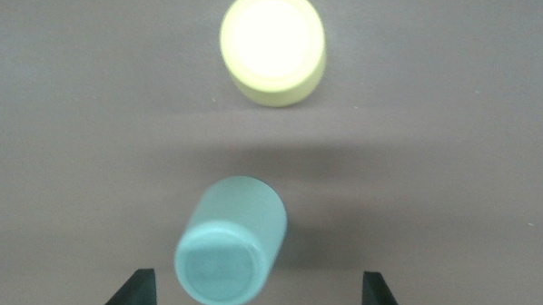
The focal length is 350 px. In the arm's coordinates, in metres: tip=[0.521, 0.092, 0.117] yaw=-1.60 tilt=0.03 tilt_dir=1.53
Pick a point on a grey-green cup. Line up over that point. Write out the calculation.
Grey-green cup: at (231, 244)
Going straight down, the gripper lands at: (270, 237)
Gap right in the image ≈ -0.021 m
Gap up in the image ≈ 0.001 m
Image right, in the arm's axes = (cos(yaw), sin(yaw)) = (cos(-1.60), sin(-1.60)) = (-0.029, -1.000)
Image up, in the arm's axes = (-sin(yaw), cos(yaw)) = (1.000, -0.029)
Move = gap right × image right + gap up × image up = -0.021 × (-0.029, -1.000) + 0.001 × (1.000, -0.029) = (0.002, 0.021) m
New position = tip + move = (0.521, 0.092) + (0.002, 0.021) = (0.523, 0.113) m
Distance to move = √(0.002² + 0.021²) = 0.021 m
Lined up before moving (within 0.02 m)? 0.021 ≥ 0.02, so no
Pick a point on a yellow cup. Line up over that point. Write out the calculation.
Yellow cup: at (273, 44)
Going straight down, the gripper lands at: (270, 237)
Gap right in the image ≈ 0.005 m
Gap up in the image ≈ 0.113 m
Image right, in the arm's axes = (cos(yaw), sin(yaw)) = (cos(-1.60), sin(-1.60)) = (-0.029, -1.000)
Image up, in the arm's axes = (-sin(yaw), cos(yaw)) = (1.000, -0.029)
Move = gap right × image right + gap up × image up = 0.005 × (-0.029, -1.000) + 0.113 × (1.000, -0.029) = (0.113, -0.008) m
New position = tip + move = (0.521, 0.092) + (0.113, -0.008) = (0.634, 0.084) m
Distance to move = √(0.113² + (-0.008)²) = 0.113 m
Lined up before moving (within 0.02 m)? 0.113 ≥ 0.02, so no
